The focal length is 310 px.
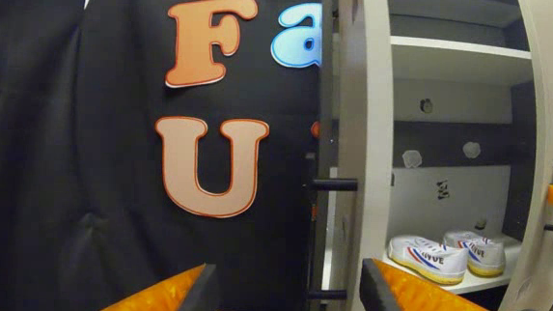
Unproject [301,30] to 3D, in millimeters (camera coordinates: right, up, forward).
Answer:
(69, 396, 797)

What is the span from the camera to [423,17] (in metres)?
0.696

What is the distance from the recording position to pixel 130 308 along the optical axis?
0.098 metres

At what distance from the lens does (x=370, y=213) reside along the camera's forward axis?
171 millimetres

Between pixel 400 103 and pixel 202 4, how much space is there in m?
0.658

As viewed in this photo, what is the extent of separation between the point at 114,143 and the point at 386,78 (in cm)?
80.4

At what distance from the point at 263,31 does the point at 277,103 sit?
0.793 ft

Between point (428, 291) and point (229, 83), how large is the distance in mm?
786

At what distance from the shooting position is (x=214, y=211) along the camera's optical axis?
82.1 centimetres

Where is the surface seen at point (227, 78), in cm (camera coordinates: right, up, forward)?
(-13.6, 23.6, 81.2)

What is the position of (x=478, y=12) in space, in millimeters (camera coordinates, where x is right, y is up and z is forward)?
(522, 405, 585)

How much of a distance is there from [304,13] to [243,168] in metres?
0.528

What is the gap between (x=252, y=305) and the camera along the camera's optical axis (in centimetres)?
85.1

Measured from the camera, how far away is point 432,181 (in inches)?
26.97

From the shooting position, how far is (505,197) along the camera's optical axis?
2.159 ft

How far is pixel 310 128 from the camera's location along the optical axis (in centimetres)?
80.7

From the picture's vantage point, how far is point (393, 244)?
0.639 meters

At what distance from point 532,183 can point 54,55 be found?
1.319 meters
